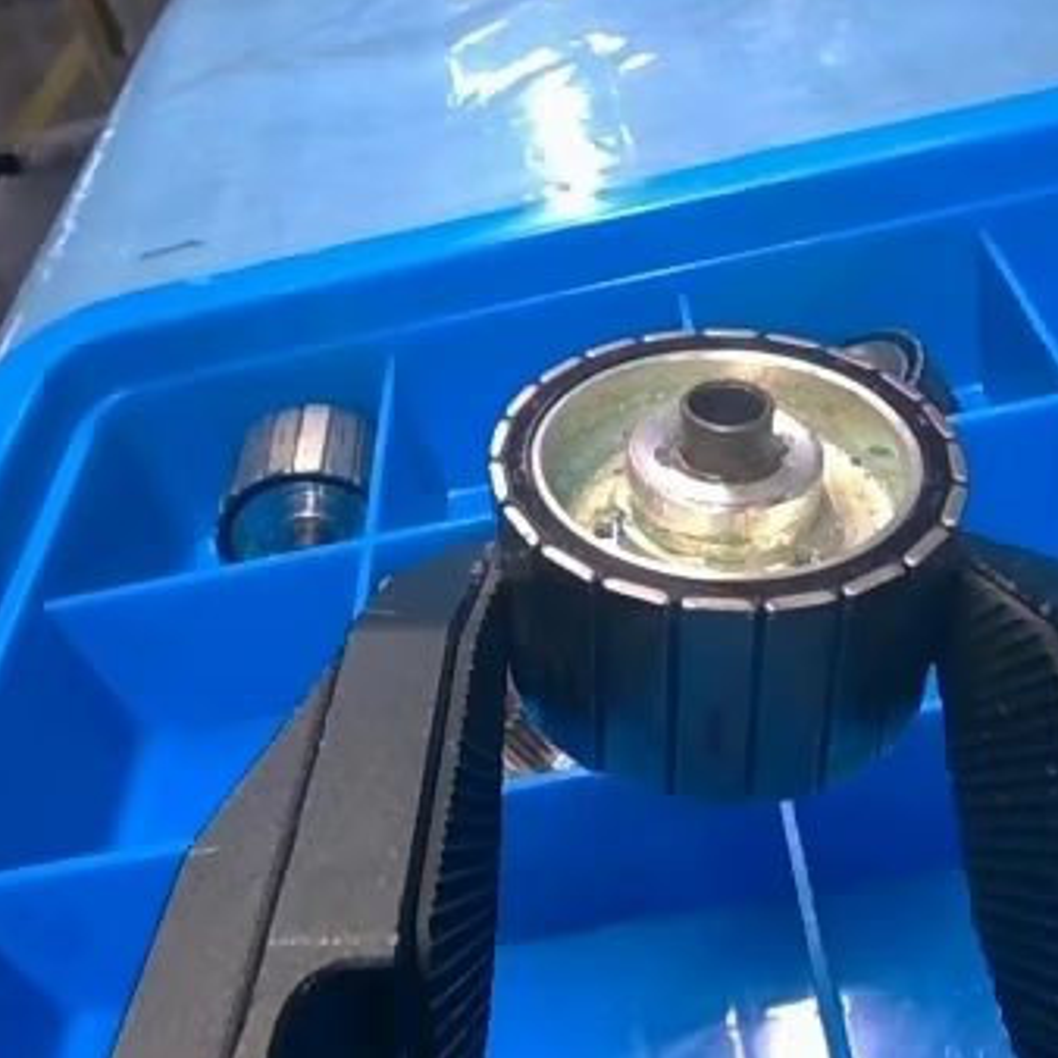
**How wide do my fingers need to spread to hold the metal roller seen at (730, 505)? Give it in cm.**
approx. 3.3cm

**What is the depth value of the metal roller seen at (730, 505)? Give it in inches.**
approx. 3.5in

